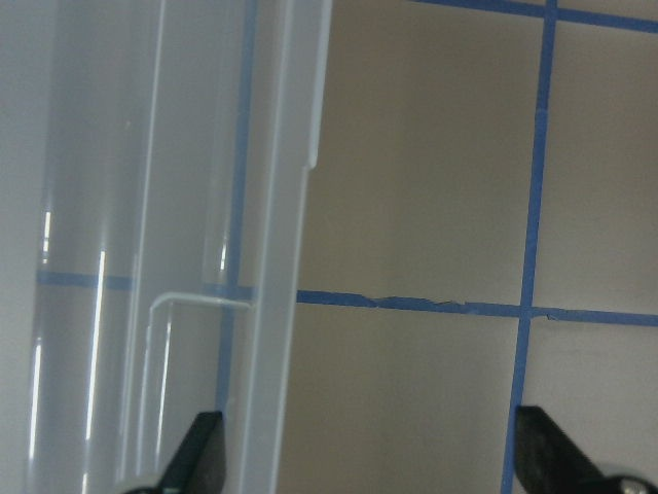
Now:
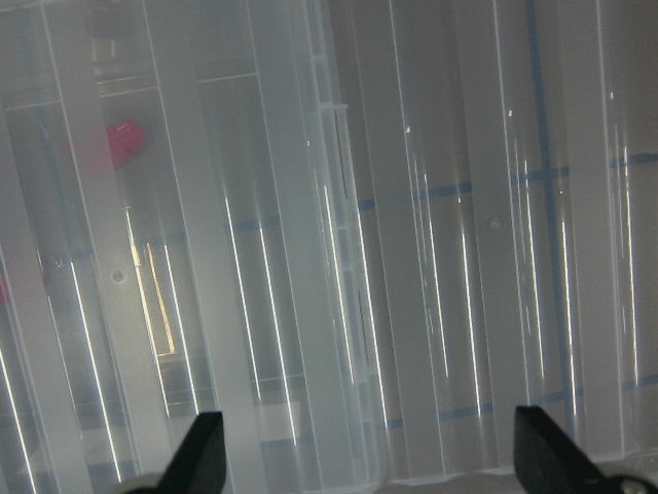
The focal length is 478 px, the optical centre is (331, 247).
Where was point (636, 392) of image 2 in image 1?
out of view
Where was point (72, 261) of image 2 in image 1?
out of view
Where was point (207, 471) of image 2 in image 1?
on the gripper
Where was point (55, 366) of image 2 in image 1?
out of view
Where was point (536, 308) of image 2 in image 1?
hidden
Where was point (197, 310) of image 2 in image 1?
out of view
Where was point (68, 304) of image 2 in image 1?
out of view
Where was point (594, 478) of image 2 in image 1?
on the gripper
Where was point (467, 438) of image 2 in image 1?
out of view
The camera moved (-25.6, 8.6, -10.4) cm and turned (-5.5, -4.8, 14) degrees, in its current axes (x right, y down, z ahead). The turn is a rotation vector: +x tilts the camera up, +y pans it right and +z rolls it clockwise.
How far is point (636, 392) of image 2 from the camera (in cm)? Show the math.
Match in image 1: out of view, so can't triangulate
Estimated depth ≈ 52.0 cm
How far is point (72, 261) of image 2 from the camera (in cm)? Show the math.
Match in image 1: out of view, so can't triangulate
Estimated depth ≈ 47.9 cm
